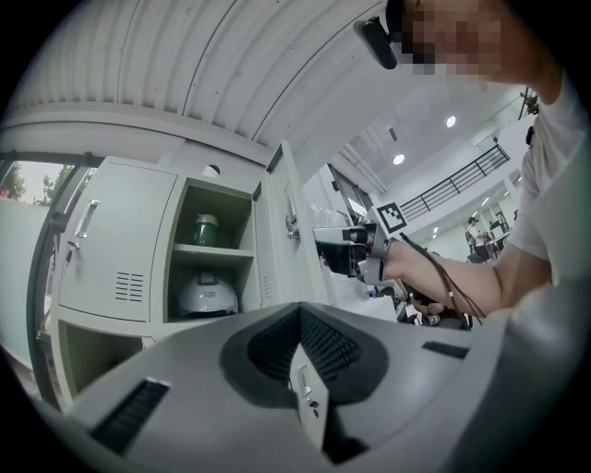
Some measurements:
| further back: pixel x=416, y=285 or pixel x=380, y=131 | pixel x=380, y=131 |
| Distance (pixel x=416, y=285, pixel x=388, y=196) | 7.15 m |
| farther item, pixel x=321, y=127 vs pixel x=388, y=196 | pixel x=388, y=196 |
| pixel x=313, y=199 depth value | 1.75 m |
